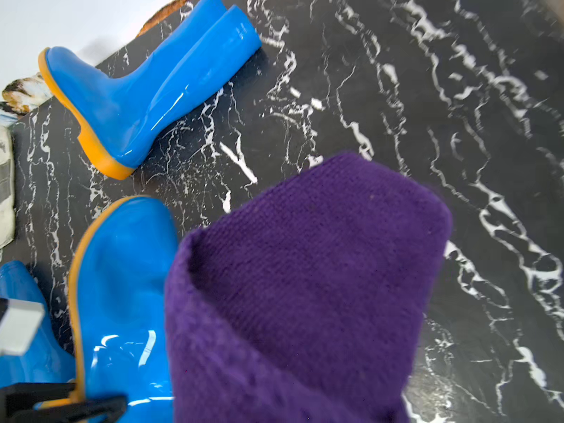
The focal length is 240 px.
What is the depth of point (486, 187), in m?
0.23
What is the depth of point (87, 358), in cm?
20.7
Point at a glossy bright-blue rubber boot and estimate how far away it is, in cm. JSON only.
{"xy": [123, 109], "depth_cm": 34.3}
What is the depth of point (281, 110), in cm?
30.8
